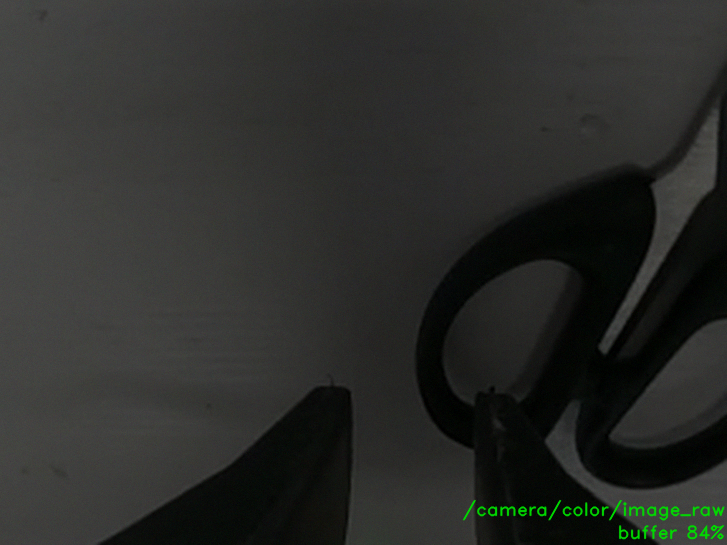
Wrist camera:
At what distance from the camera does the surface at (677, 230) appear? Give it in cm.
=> 15.5 centimetres
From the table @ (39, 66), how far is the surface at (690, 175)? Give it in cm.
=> 9.9 centimetres
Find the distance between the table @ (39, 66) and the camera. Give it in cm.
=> 15.2 centimetres
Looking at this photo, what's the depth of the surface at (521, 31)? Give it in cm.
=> 13.8 centimetres
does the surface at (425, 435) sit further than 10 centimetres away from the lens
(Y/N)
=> Y
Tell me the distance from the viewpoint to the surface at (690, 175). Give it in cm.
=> 14.8 centimetres
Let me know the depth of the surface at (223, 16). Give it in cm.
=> 14.2 centimetres
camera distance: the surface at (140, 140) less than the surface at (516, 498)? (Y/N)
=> N
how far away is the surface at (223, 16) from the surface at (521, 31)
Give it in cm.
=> 4.2 centimetres
